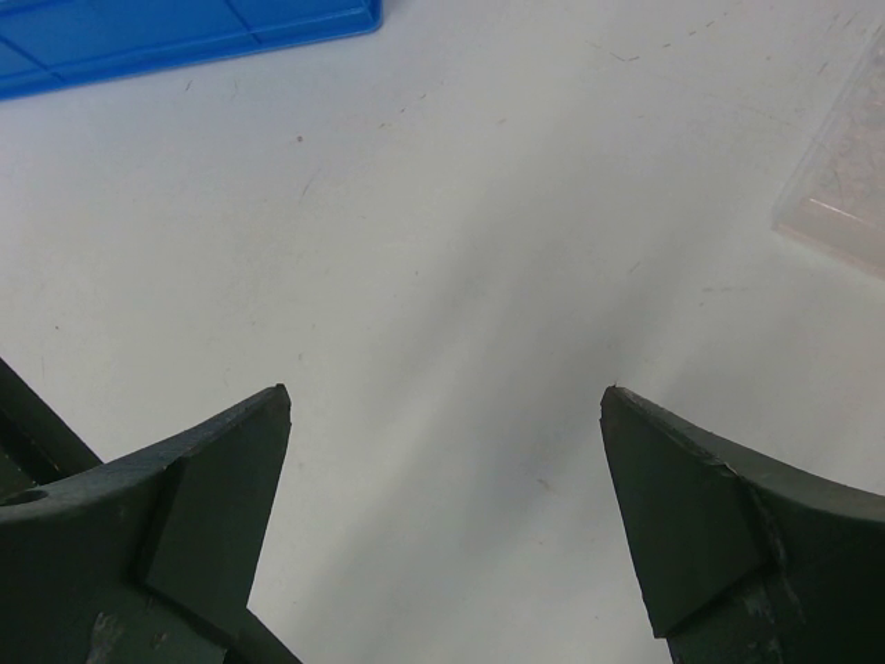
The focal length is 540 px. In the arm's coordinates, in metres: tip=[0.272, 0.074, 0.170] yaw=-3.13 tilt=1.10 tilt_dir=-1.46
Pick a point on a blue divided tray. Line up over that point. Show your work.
Blue divided tray: at (57, 42)
Going straight down, the gripper lands at: (502, 421)
Gap right in the image ~ -0.281 m
Gap up in the image ~ 0.247 m
Image right, in the arm's axes = (cos(yaw), sin(yaw)) = (cos(-3.13), sin(-3.13)) = (-1.000, -0.012)
Image up, in the arm's axes = (-sin(yaw), cos(yaw)) = (0.012, -1.000)
Move = gap right * image right + gap up * image up = -0.281 * (-1.000, -0.012) + 0.247 * (0.012, -1.000) = (0.284, -0.244) m
Target = tip + move = (0.272, 0.074) + (0.284, -0.244) = (0.556, -0.170) m
Length of the move = sqrt(0.284**2 + (-0.244)**2) = 0.374 m
Lined up already (within 0.02 m)? 0.374 >= 0.02, so no
